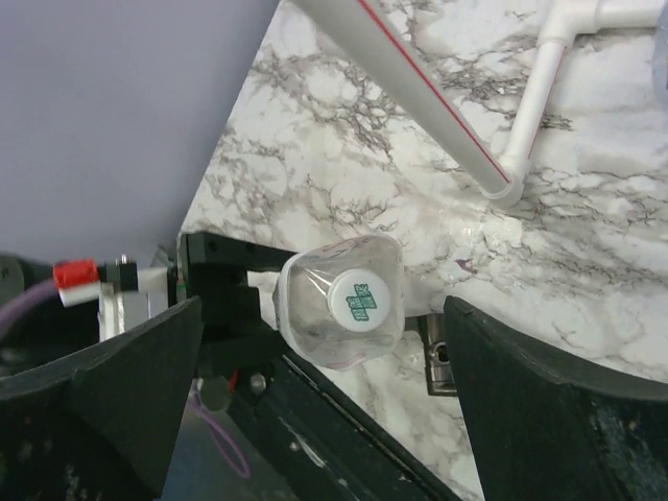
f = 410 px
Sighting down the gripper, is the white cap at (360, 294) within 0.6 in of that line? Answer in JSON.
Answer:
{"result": false}
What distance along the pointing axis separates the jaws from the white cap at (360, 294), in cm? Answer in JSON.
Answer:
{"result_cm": 3.0}
